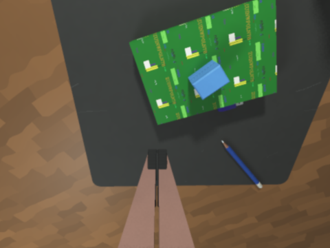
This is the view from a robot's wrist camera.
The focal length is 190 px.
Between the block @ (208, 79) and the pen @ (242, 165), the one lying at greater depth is the pen.
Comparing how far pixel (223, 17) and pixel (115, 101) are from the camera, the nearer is pixel (223, 17).
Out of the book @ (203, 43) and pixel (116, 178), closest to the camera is the book @ (203, 43).
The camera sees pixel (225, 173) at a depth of 37.4 centimetres.
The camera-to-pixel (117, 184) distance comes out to 37.9 centimetres.
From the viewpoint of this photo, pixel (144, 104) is 29.8 centimetres away.
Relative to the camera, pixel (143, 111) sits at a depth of 30.4 centimetres.
